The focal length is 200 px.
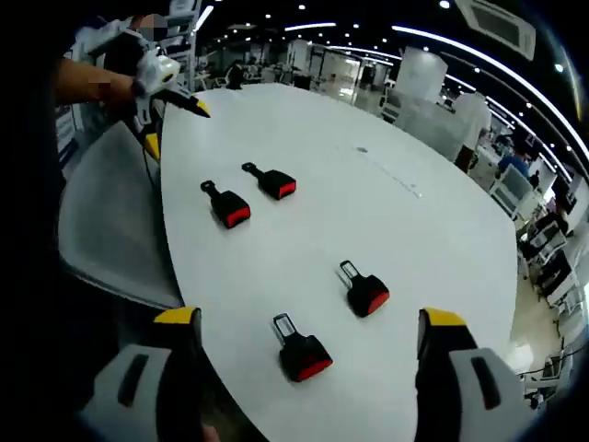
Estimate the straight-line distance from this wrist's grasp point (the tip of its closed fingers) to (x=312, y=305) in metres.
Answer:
0.144

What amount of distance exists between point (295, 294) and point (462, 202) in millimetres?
776

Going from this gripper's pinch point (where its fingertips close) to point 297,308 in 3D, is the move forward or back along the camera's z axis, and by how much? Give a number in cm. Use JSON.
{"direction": "forward", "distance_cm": 12.6}

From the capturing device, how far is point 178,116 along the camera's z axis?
0.587m

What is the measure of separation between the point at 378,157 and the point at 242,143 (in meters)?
0.448

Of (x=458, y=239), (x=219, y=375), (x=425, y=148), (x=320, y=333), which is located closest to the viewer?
(x=219, y=375)

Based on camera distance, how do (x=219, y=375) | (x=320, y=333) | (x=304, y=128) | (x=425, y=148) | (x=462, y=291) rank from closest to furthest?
(x=219, y=375) < (x=320, y=333) < (x=462, y=291) < (x=304, y=128) < (x=425, y=148)

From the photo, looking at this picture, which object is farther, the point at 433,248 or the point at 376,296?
the point at 433,248

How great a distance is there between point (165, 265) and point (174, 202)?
13.4cm

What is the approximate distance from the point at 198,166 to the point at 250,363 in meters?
0.416

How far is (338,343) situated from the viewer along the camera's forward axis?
228mm

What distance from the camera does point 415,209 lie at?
0.460 m

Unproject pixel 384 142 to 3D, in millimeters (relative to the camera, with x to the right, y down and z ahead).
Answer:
(363, -361, 735)

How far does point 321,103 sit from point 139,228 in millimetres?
1057

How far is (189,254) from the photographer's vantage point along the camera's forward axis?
0.875 feet

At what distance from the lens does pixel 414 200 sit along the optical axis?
0.487 metres

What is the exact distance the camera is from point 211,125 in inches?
21.65

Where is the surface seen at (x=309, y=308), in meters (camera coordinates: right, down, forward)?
(0.013, 0.115, 0.256)

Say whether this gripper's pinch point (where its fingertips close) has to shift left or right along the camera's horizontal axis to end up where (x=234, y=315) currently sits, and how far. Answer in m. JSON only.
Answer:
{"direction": "left", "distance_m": 0.091}

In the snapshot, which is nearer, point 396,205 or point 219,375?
point 219,375

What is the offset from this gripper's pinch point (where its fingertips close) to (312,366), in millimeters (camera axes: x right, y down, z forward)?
(10, 97, 52)

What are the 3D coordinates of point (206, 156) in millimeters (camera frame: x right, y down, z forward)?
(-237, -176, 430)

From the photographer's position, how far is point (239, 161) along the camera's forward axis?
17.21 inches

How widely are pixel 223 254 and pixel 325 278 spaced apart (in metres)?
0.161

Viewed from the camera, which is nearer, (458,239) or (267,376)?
(267,376)

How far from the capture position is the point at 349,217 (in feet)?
1.259

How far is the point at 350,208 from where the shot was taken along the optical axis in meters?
0.403
